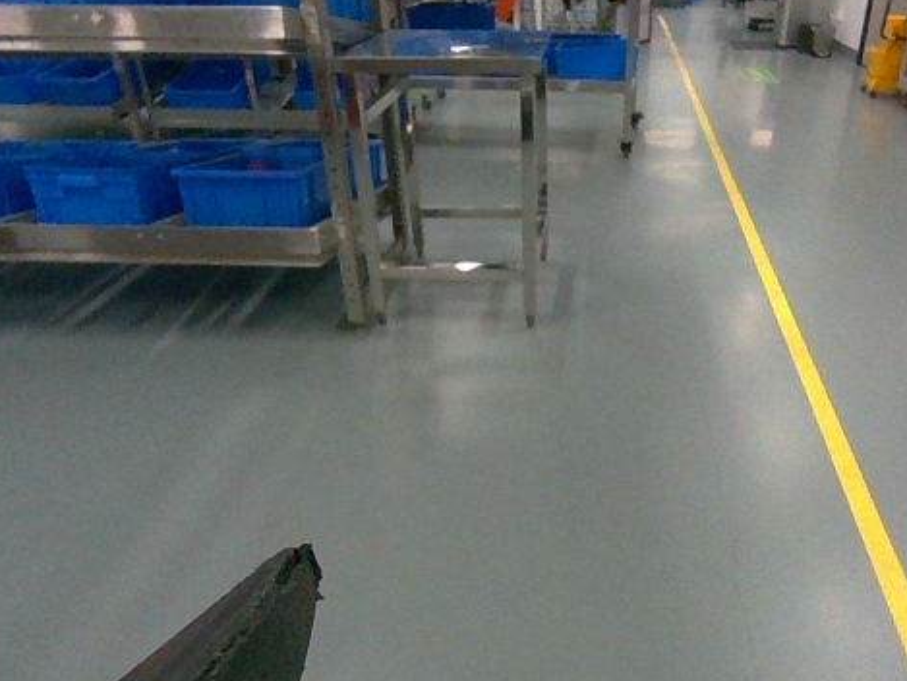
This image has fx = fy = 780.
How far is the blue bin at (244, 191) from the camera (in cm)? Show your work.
Real size ~ 38.4 cm
Endpoints: (182, 201), (325, 180)
Size in the image = sqrt((325 - 182)**2 + (201 - 180)**2) = 145 px
Depth = focal length * real size / size in the image = 780 * 38.4 / 145 = 206.6 cm
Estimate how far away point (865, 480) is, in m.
1.73
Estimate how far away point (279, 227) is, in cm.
210.9
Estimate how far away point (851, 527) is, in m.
1.60
